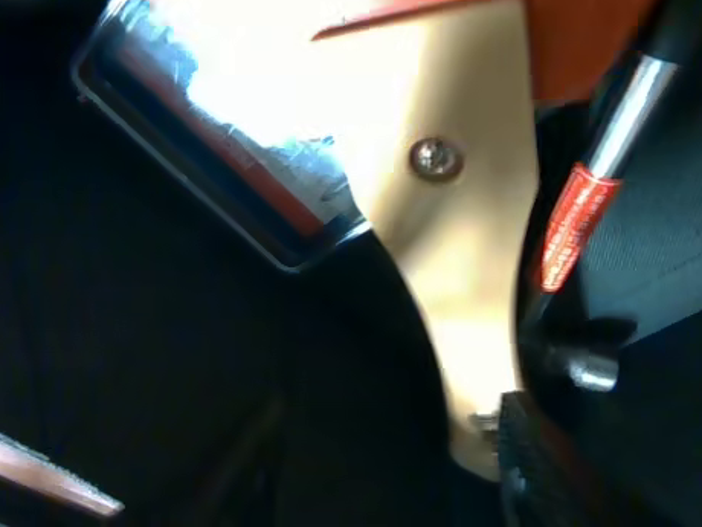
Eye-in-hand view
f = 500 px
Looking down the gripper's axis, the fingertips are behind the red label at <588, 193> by 20 millimeters.
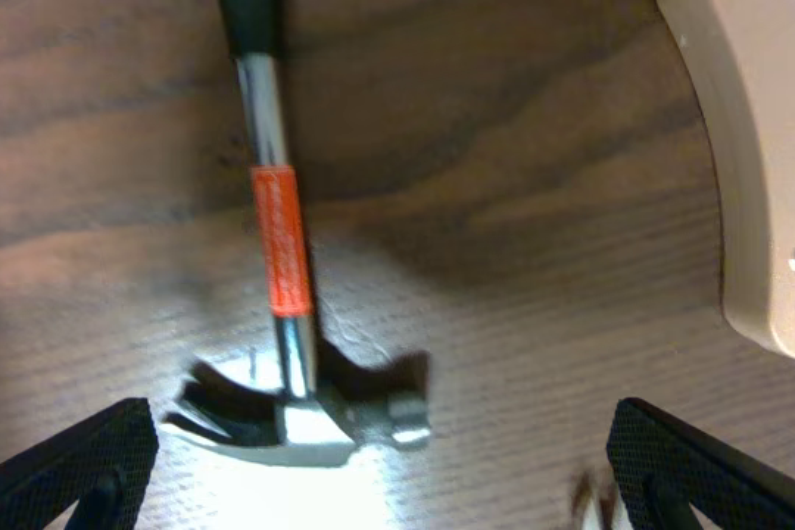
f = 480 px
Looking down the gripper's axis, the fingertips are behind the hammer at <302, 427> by 20 millimeters.
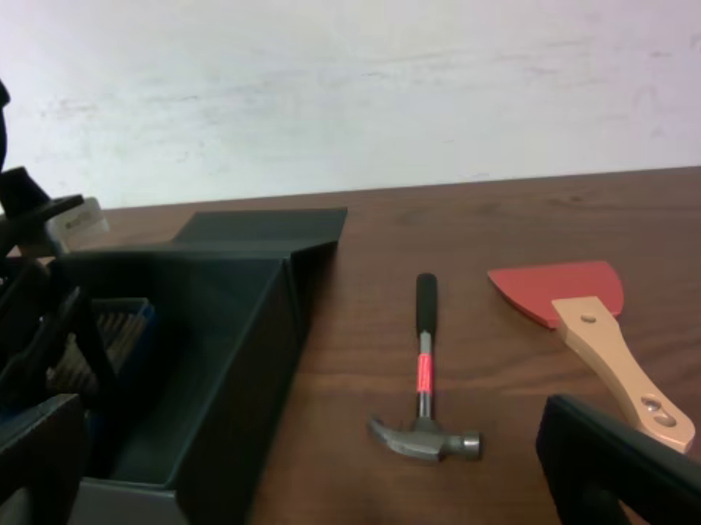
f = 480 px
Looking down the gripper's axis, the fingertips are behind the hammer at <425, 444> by 129 millimeters.
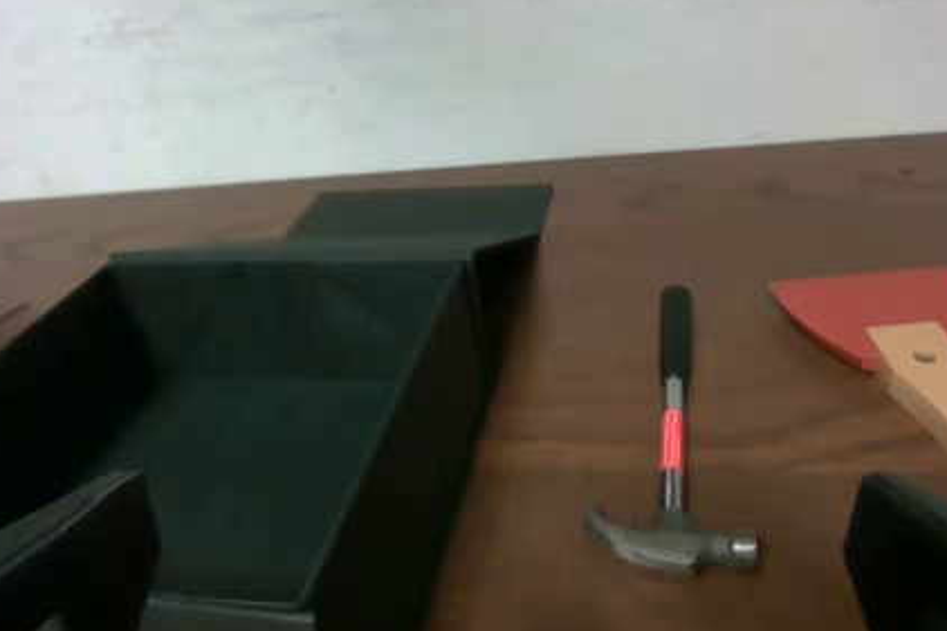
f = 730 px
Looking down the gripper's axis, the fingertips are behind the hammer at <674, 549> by 130 millimeters.
